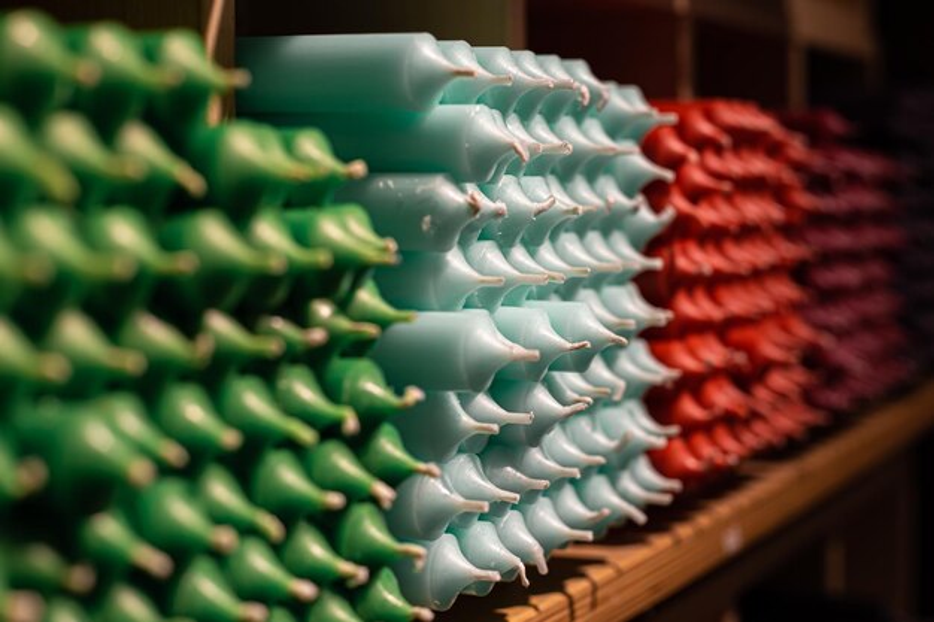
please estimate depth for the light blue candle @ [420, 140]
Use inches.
~27.3 in
